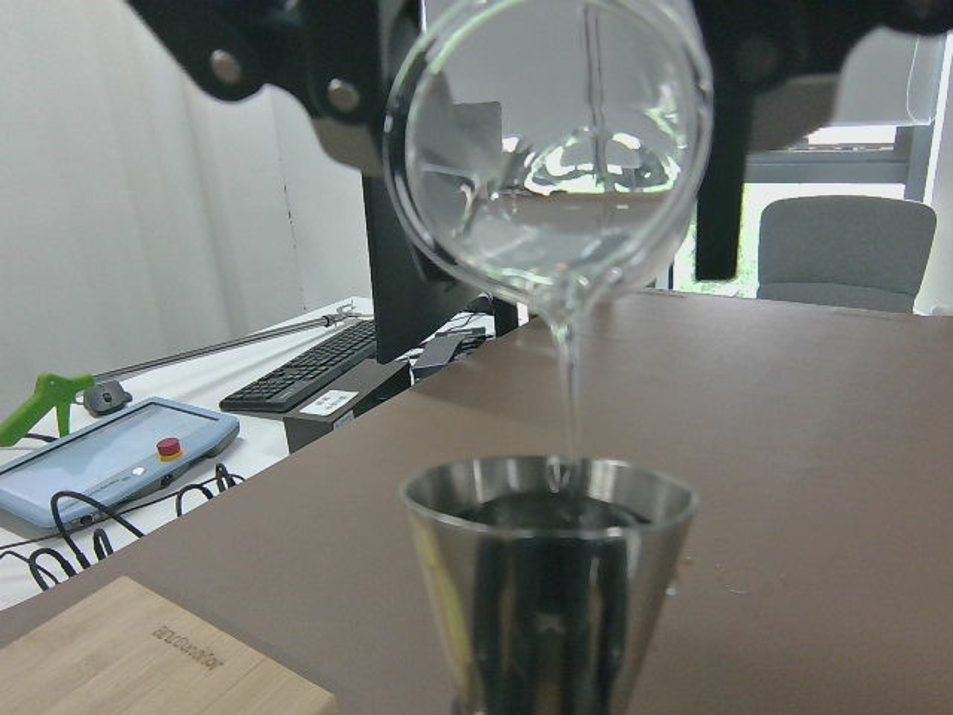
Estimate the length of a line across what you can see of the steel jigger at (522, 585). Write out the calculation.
True size ≈ 3.7 cm
Endpoints: (428, 585), (670, 585)
Apparent size = 670 - 428 = 242 px
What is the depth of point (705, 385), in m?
0.87
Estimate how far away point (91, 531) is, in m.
0.81
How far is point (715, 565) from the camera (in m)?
0.55
